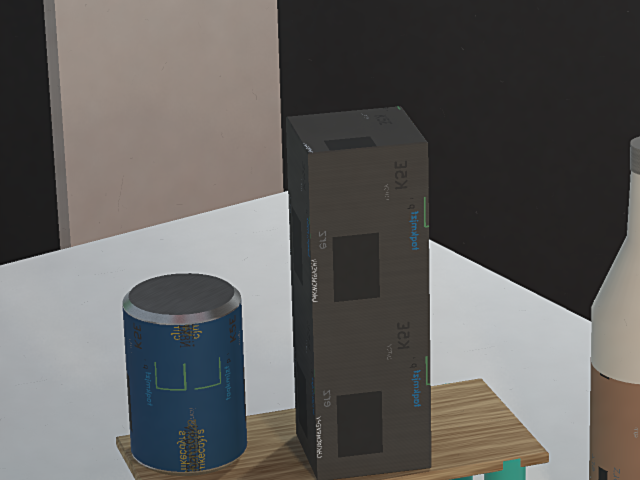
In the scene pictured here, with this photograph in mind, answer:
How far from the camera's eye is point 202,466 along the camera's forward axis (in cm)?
161.7

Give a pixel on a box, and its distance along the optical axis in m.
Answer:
[360, 291], 1.568 m

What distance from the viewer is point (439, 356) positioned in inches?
81.62

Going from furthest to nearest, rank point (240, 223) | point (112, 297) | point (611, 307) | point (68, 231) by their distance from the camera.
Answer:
point (68, 231) > point (240, 223) > point (112, 297) > point (611, 307)

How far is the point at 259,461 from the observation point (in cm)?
163.8

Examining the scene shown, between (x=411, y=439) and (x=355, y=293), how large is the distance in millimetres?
108

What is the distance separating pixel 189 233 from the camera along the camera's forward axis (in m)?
2.333

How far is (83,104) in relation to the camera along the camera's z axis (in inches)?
149.33

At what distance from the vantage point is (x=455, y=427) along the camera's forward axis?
1.676 metres

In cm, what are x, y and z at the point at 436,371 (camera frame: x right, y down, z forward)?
(9.2, 10.4, 204.7)

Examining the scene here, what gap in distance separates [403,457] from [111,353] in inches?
20.84

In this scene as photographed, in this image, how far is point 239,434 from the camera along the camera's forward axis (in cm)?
163.0

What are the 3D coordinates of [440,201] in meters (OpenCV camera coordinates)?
(0.189, -0.060, 4.062)

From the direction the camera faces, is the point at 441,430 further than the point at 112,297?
No

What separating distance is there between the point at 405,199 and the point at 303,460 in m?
0.195

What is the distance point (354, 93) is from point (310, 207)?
2524mm

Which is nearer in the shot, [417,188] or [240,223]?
[417,188]

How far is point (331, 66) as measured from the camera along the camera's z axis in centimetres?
405.6
